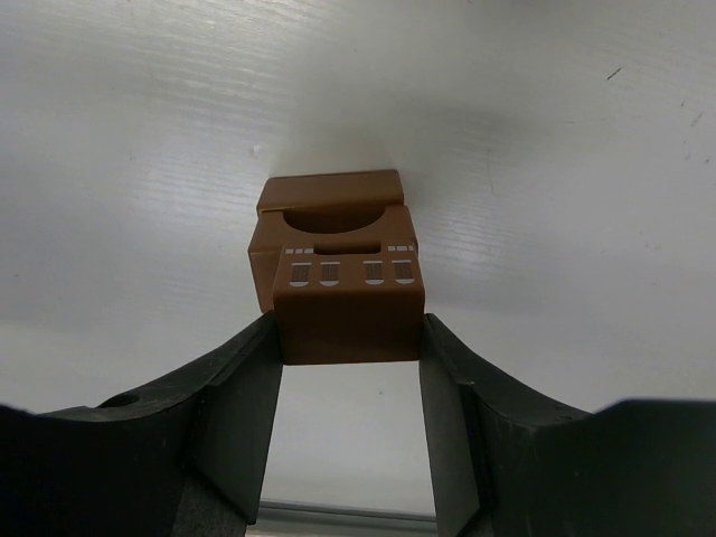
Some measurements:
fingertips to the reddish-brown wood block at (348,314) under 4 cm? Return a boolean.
True

